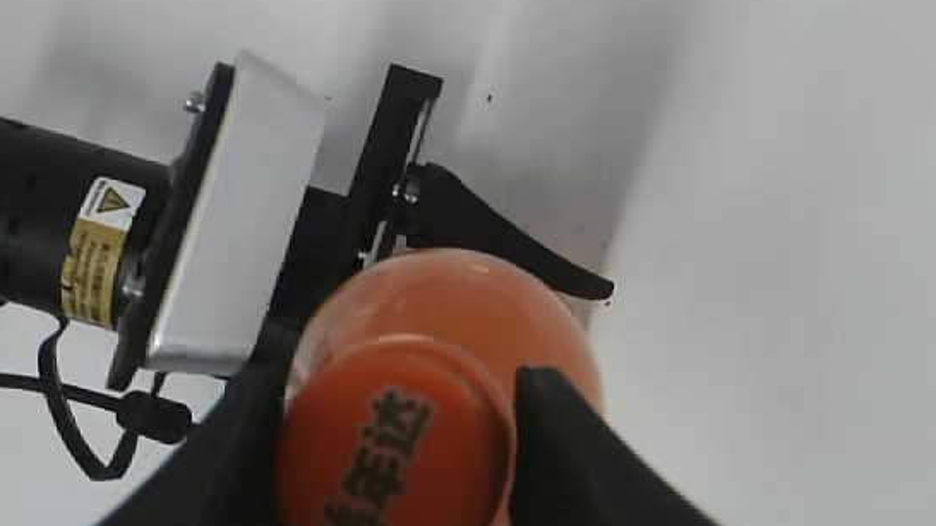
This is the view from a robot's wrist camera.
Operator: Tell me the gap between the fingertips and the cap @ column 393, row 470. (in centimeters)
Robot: 1.6
